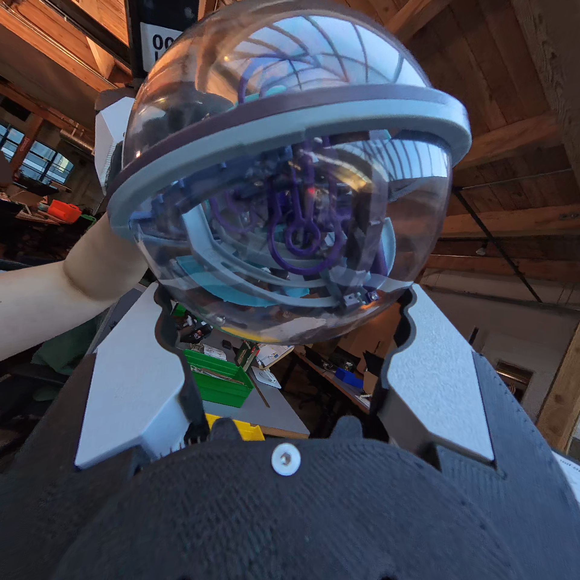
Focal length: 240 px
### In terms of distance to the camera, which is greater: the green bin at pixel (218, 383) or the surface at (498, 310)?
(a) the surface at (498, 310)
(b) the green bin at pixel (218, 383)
(a) the surface at (498, 310)

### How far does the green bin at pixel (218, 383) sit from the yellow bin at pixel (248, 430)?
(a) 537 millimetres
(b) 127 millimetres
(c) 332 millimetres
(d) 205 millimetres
(d) 205 millimetres

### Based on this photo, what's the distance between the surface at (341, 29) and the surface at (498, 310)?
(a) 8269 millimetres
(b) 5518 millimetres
(b) 5518 millimetres

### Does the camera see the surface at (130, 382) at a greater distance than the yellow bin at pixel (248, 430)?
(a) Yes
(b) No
(b) No

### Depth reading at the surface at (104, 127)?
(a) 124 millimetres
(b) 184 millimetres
(a) 124 millimetres

